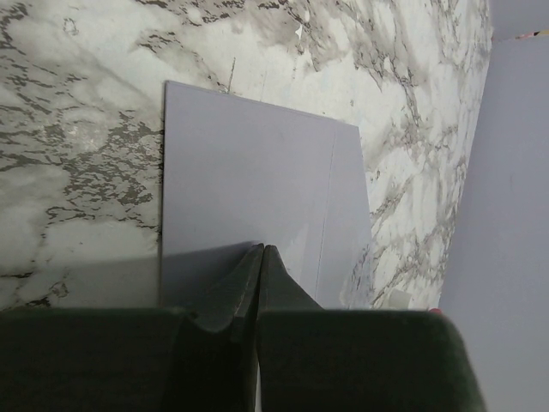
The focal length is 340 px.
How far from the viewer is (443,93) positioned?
0.383 meters

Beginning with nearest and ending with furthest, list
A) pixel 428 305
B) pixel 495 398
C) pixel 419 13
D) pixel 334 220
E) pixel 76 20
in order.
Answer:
pixel 76 20 → pixel 334 220 → pixel 419 13 → pixel 428 305 → pixel 495 398

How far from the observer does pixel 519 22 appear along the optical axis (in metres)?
0.582

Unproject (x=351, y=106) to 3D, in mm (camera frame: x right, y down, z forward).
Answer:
(45, -63, 204)

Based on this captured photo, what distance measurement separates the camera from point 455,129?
0.476m

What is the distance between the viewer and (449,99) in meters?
0.414

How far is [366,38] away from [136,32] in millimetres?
156

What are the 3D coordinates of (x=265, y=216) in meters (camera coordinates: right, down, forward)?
(-0.005, 0.003, 0.153)

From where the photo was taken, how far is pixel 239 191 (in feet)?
0.450

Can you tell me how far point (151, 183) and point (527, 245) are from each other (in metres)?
0.696

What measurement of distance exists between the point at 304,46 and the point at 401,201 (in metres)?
0.213

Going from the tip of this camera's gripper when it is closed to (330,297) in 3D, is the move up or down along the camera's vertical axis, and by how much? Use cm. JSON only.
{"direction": "down", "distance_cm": 4.0}

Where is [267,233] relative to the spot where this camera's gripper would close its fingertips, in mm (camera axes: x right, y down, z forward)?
(2, -8, 7)

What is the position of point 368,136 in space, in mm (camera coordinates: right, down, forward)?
(63, -51, 234)

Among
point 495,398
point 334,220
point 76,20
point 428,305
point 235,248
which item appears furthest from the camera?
point 495,398

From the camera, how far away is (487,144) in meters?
0.637

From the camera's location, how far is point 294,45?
0.150 metres

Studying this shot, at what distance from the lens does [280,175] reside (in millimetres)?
157

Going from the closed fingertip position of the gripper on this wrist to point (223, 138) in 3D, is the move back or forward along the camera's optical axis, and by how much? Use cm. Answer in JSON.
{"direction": "back", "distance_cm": 2.4}

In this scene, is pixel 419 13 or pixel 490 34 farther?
pixel 490 34

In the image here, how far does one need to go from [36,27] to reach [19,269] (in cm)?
5.7

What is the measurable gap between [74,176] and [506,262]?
2.348 ft

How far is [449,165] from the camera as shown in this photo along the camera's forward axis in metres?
0.489

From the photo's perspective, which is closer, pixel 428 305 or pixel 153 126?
pixel 153 126

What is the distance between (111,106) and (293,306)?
7.2 cm

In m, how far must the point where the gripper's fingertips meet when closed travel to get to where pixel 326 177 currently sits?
0.067

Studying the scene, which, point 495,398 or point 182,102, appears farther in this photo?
point 495,398
